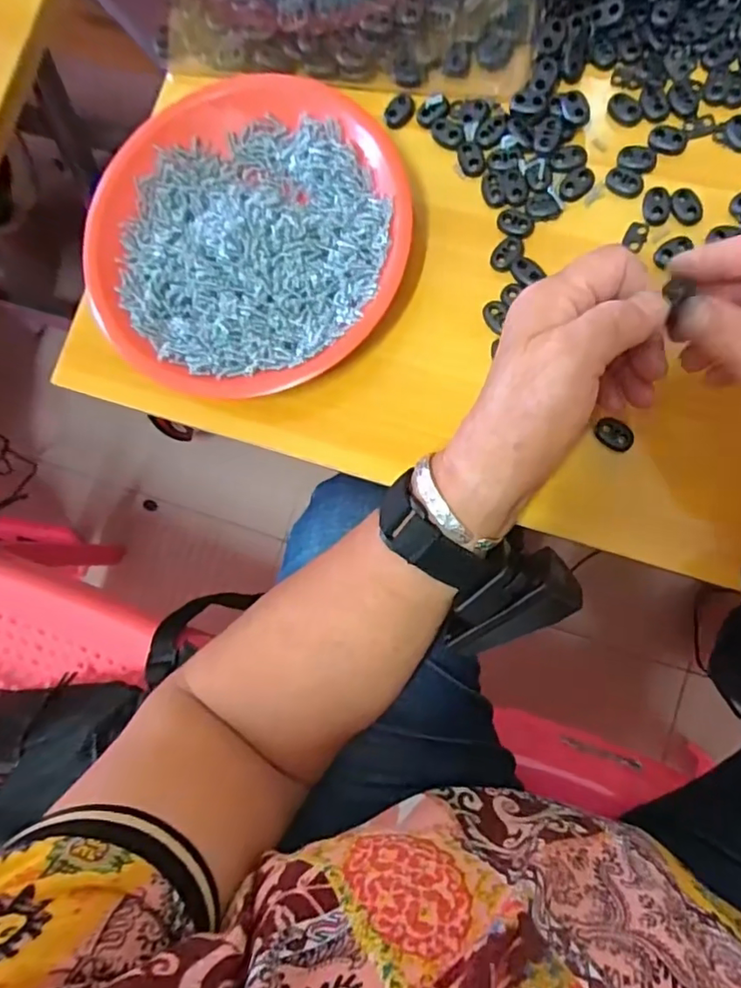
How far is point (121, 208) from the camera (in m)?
0.323
